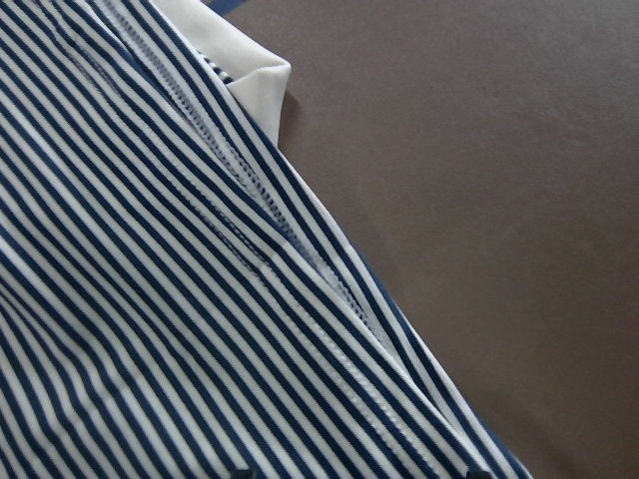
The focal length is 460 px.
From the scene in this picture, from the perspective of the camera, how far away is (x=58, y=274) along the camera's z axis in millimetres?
180

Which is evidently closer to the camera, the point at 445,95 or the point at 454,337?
the point at 454,337

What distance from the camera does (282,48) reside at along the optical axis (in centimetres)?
20.7

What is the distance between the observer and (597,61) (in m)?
0.20

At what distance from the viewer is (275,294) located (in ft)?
0.57

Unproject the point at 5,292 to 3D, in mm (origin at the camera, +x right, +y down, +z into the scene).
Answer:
(-123, 21, 180)

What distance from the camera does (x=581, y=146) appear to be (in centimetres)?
18.7

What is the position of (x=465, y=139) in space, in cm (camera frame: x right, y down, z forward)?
(6.0, -4.1, 19.1)

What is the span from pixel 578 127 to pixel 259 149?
0.428 feet

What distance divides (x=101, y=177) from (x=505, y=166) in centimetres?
16.4

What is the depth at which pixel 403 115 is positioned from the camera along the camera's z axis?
195mm

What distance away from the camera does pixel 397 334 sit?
0.557 ft

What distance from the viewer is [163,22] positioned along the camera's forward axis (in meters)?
0.20

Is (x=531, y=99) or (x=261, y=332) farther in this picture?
(x=531, y=99)

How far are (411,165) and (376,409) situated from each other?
0.315ft

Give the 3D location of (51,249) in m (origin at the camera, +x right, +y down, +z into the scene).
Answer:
(-0.106, 0.005, 0.182)

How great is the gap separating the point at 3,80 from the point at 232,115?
10.6cm

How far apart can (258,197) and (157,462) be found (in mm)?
103

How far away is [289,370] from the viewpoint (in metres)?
0.17

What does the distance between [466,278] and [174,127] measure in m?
0.13
